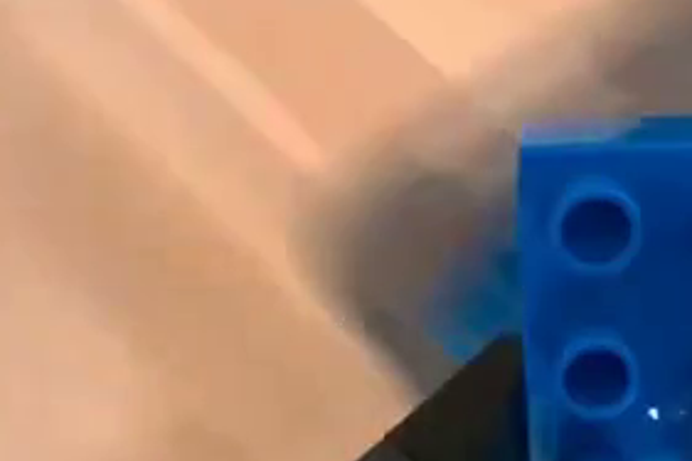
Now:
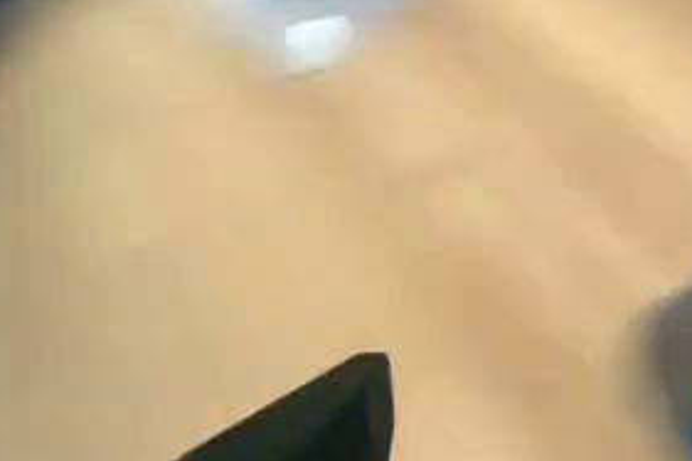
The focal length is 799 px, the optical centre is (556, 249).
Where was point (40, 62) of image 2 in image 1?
out of view
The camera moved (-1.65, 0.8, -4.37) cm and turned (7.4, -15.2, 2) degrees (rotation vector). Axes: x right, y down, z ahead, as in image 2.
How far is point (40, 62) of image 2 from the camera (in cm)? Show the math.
Match in image 1: out of view, so can't triangulate
Estimated depth: about 47.3 cm
